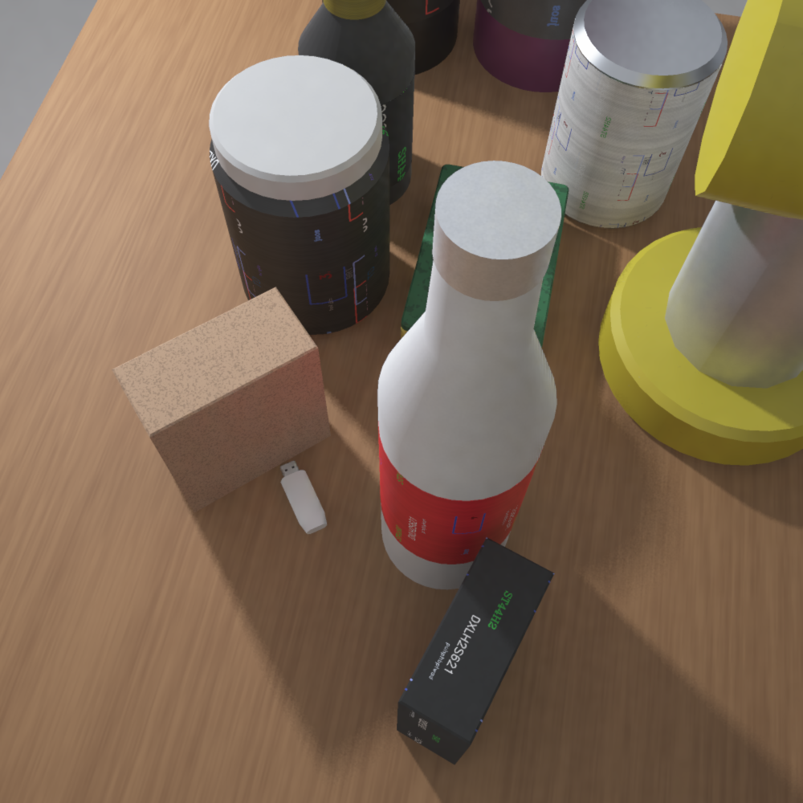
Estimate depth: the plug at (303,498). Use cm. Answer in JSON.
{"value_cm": 40.7}
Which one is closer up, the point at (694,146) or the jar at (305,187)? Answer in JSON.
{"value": "jar at (305,187)"}
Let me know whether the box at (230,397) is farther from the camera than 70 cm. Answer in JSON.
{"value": false}
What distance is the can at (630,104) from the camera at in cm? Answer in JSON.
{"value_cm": 40.8}
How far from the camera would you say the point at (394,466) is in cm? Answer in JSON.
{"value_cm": 29.8}
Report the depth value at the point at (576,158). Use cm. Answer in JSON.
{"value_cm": 45.4}
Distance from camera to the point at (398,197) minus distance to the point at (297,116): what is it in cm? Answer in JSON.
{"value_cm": 13.4}
